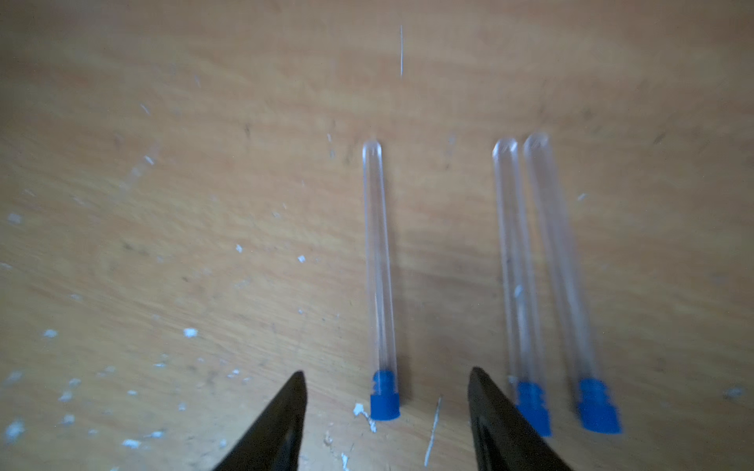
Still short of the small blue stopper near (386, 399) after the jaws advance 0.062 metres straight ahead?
nope
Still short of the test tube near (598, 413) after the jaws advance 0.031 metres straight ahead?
nope
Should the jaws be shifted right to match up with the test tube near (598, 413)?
yep
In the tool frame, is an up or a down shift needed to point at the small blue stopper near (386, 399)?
down
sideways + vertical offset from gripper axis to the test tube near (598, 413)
right: 0.104 metres, down: 0.041 metres
